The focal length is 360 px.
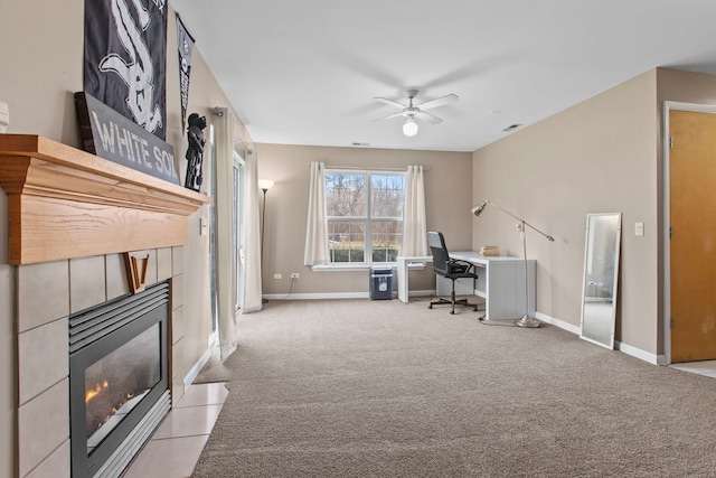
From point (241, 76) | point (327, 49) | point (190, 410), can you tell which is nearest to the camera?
point (190, 410)

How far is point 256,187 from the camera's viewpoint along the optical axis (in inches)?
197

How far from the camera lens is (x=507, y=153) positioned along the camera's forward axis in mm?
5281

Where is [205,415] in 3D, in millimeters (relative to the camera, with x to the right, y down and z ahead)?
(-919, 1064, 2166)

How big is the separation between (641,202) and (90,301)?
3962 millimetres

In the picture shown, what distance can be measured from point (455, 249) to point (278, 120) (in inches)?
146

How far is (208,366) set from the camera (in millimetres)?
2967

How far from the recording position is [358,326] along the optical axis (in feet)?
13.8

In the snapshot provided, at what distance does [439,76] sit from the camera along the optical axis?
10.5ft

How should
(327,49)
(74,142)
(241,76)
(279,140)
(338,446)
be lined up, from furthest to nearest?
1. (279,140)
2. (241,76)
3. (327,49)
4. (338,446)
5. (74,142)

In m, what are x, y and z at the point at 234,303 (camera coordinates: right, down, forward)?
(-1.18, 0.62, 3.45)

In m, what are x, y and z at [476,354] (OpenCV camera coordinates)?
(1.07, 1.04, 3.25)

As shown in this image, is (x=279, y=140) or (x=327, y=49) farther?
(x=279, y=140)

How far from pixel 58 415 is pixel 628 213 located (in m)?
4.12

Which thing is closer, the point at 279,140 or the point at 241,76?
the point at 241,76

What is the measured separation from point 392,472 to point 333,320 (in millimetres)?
2837

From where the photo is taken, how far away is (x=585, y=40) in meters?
2.58

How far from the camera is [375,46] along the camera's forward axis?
269 centimetres

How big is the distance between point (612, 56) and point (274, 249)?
4.71m

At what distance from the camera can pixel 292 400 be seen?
2.37 meters

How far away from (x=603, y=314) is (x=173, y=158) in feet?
13.0

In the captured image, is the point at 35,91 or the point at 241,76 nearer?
the point at 35,91

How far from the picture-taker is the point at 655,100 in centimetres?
301
